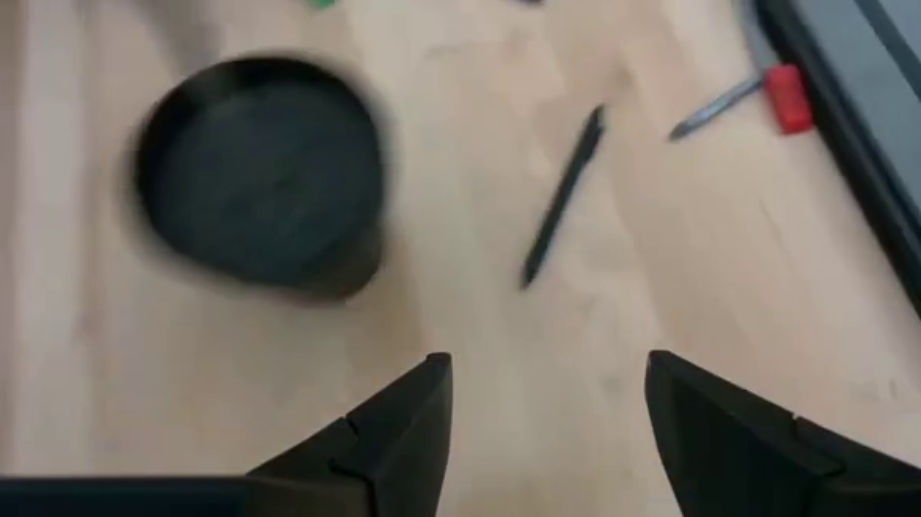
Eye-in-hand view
1. Which of the gripper's sides, right or left, faces the red eraser from the wrist camera's view?
1: right
2: left
1: right
2. Suppose the image is mirrored so that its left and right trade places. Is the red eraser then on the right or left side?
1: left
2: right
1: left
